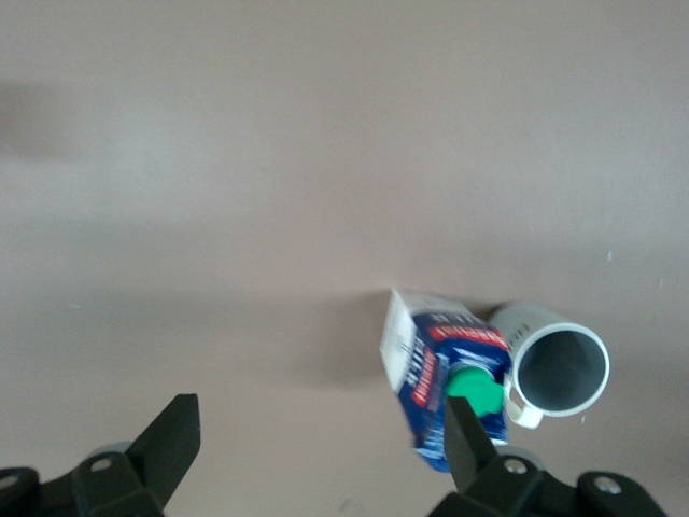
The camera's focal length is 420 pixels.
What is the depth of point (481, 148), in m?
0.422
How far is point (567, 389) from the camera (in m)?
0.380
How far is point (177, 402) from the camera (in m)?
0.141
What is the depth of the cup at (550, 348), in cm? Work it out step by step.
Real span: about 9.7 cm
Edges: (542, 307), (563, 416)
Span in the image = sqrt((563 - 542)^2 + (416 - 307)^2) = 111 px
Distance from the camera = focal length * real span / span in the image = 420 * 9.7 / 111 = 36.7 cm
